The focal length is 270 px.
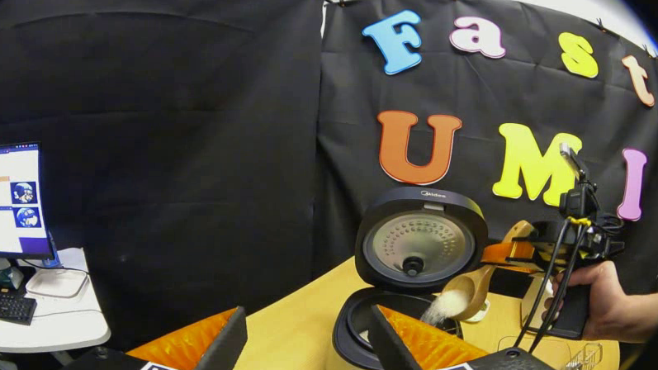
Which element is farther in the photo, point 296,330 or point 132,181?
point 132,181

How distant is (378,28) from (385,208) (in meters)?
0.985

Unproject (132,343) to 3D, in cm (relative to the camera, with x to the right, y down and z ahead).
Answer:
(-73.0, 66.3, 59.6)

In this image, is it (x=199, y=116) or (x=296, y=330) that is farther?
(x=199, y=116)

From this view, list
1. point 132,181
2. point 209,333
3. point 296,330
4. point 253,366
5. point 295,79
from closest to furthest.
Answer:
point 209,333, point 253,366, point 296,330, point 132,181, point 295,79

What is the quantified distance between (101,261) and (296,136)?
0.879 meters

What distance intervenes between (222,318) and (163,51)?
828 millimetres

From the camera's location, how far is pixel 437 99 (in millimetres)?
882

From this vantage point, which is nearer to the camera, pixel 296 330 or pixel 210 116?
pixel 296 330

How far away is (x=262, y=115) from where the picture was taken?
893 mm

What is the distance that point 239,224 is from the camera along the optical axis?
0.899 m

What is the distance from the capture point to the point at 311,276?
117.6 centimetres

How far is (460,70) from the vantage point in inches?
32.20

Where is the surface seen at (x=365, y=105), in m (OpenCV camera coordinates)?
(0.149, -0.366, 1.015)

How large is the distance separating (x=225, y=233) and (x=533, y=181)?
1.103 m

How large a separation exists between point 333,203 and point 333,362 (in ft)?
2.676

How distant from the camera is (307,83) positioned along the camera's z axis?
1007mm

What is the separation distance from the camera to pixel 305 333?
49.0cm

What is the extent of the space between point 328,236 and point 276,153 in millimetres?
461

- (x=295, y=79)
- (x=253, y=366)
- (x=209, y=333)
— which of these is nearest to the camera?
(x=209, y=333)

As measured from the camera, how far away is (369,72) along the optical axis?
3.261ft

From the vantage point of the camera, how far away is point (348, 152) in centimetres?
104.3

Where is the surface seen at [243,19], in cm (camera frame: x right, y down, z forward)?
(-29.4, -68.6, 73.6)
